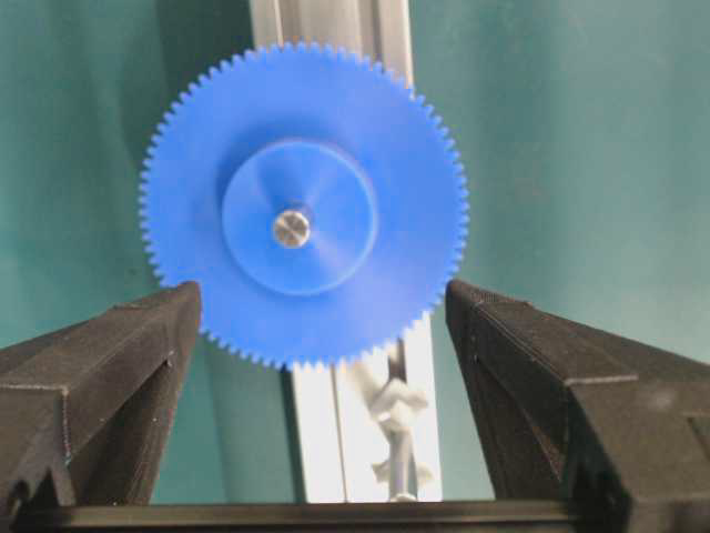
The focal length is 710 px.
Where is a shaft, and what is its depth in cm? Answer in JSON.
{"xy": [291, 228], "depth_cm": 23.7}
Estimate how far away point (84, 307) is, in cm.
33.1
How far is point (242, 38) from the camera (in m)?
0.298
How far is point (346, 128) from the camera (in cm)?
25.3
